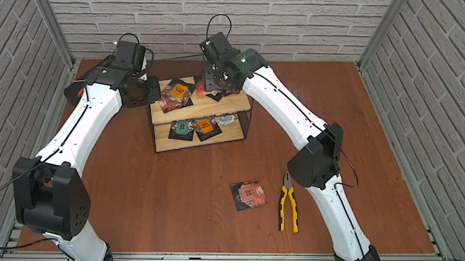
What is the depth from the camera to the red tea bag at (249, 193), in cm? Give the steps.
True size ≈ 9.1 cm
Edges: (234, 197), (264, 189)
Size in the image = √((264 - 234)² + (197 - 189)²) = 31 px
Focal length ≈ 310 px
Depth = focal length × true size / size in the image = 310 × 9.1 / 31 = 91.0 cm
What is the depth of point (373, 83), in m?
1.214
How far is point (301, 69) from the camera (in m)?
1.219
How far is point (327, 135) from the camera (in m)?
0.618
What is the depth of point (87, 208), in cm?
50.3
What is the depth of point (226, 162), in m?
0.965
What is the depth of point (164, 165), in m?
0.950
